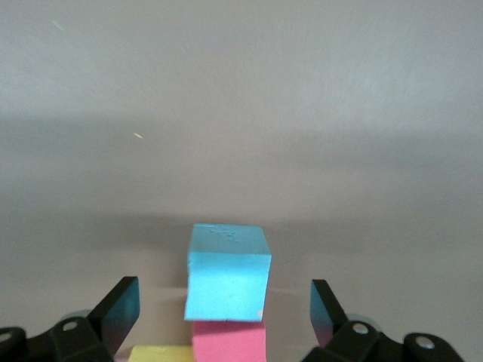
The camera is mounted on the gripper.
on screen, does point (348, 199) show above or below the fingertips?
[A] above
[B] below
[A] above
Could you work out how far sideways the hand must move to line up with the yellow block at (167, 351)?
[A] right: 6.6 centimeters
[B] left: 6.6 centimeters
[B] left: 6.6 centimeters
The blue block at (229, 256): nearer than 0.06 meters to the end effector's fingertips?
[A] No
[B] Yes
[B] Yes
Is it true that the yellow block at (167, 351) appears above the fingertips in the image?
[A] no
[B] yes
[A] no
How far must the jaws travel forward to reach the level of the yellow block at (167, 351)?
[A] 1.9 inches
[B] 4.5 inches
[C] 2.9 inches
[B] 4.5 inches
